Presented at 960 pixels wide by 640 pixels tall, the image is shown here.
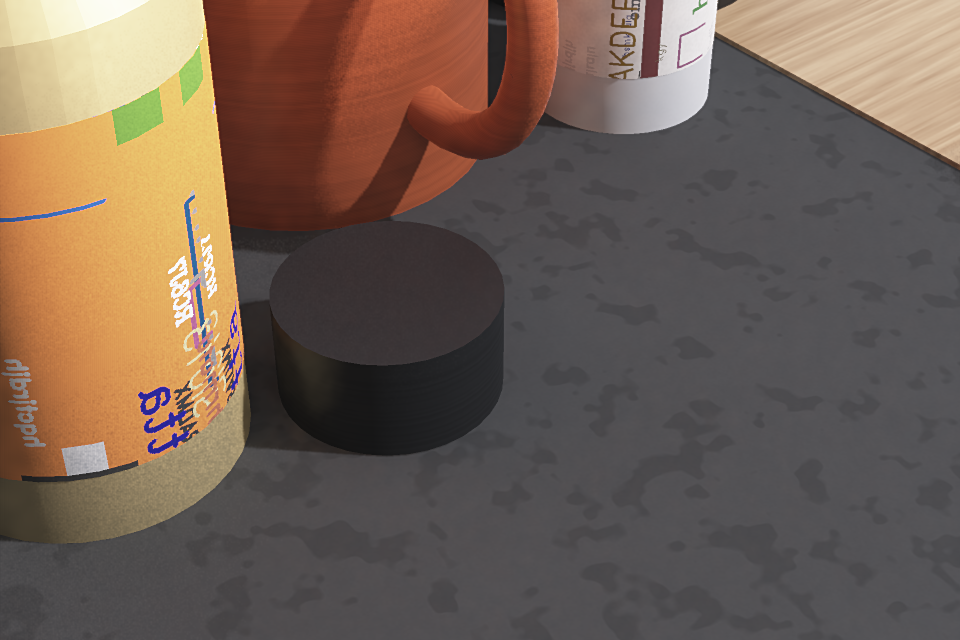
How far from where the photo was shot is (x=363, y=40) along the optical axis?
1.096ft

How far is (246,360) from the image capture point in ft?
1.069

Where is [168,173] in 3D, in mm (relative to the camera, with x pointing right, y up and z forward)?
(-48, 23, 255)

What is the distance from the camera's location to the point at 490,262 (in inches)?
12.36

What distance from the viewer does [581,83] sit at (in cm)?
38.4

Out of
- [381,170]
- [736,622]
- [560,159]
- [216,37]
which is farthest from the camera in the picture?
[560,159]

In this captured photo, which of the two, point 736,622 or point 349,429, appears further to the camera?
point 349,429

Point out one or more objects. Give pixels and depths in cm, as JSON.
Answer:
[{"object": "cap", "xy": [388, 336], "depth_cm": 29.7}]

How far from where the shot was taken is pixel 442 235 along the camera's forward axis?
321mm

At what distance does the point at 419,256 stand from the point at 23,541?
8.9 centimetres

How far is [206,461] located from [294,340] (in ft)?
0.087

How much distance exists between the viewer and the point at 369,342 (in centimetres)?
29.5

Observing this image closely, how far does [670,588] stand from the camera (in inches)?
11.00

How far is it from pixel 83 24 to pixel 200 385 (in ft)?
0.243

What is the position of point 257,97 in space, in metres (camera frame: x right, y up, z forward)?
(-0.046, 0.046, 0.339)

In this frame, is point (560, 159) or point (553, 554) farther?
point (560, 159)

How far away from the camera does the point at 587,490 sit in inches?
11.72

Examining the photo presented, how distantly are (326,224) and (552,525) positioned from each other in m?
0.100
